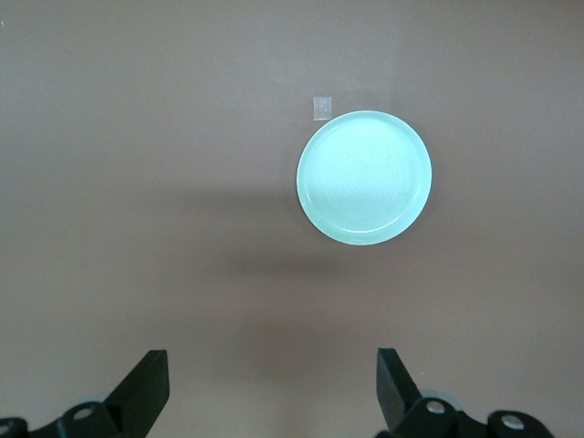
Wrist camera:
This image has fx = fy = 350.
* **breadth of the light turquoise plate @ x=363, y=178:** 18.5 cm
